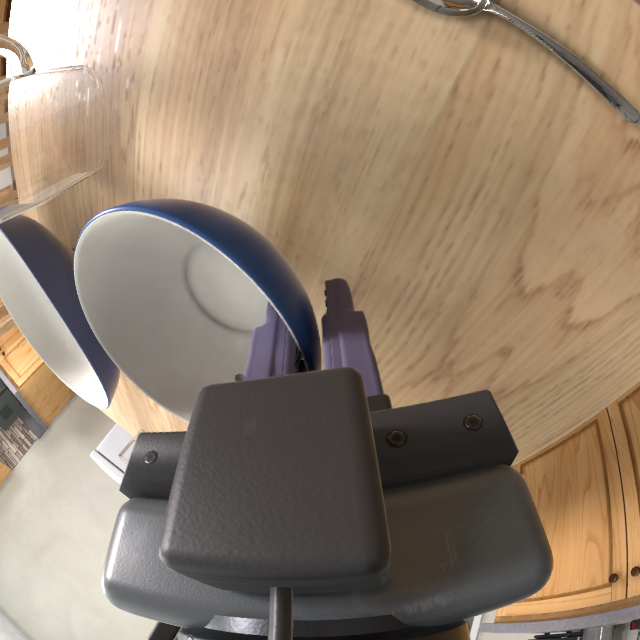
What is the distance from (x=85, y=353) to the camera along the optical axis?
0.801ft

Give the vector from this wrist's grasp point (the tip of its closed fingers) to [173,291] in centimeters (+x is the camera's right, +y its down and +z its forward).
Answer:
(-9.4, -1.3, 4.2)

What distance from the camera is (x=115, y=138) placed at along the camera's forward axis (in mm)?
203

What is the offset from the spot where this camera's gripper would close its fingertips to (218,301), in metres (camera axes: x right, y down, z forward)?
(-0.063, -0.006, 0.046)

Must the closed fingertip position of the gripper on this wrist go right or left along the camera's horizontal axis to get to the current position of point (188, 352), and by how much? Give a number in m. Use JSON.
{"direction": "left", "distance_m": 0.089}

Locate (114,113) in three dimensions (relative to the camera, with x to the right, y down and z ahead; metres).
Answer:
(-0.167, -0.167, 0.187)

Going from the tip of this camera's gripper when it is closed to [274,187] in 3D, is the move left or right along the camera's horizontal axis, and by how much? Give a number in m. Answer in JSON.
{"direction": "left", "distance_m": 0.025}

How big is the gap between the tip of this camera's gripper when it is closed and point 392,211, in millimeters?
73

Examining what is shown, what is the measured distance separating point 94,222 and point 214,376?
0.13 m

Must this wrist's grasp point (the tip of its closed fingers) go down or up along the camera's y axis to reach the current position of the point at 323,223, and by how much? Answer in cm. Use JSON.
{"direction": "up", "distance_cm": 5.3}

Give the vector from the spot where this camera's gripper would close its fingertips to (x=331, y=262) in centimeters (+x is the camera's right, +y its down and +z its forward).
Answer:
(1.1, -3.1, 5.1)

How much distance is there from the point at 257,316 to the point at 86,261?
10.9 cm

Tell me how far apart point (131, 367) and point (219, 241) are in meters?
0.14

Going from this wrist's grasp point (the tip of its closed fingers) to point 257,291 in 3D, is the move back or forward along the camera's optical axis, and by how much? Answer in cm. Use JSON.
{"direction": "forward", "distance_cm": 3.1}

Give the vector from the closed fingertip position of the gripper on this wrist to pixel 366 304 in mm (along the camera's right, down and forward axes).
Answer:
(35, -4, 62)

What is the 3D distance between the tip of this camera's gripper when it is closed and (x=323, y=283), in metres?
0.07

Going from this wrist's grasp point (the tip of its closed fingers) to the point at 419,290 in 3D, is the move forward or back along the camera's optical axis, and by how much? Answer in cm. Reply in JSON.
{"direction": "forward", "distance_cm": 4.0}

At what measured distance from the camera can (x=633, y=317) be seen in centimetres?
14.2

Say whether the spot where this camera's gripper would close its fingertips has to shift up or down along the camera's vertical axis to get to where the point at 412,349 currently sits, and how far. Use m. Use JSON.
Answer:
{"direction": "down", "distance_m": 0.028}

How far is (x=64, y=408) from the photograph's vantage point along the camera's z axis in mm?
2066
